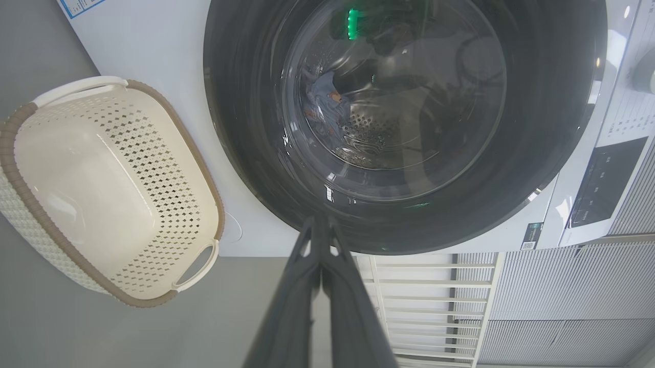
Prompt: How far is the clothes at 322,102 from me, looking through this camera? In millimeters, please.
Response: ~412 mm

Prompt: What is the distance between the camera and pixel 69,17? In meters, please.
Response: ~0.347 m

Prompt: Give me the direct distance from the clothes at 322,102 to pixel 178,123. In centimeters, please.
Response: ~23.7 cm

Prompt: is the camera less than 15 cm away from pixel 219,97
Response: no

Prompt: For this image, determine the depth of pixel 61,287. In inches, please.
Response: ~12.5 in

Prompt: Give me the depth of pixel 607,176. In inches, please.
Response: ~13.1 in

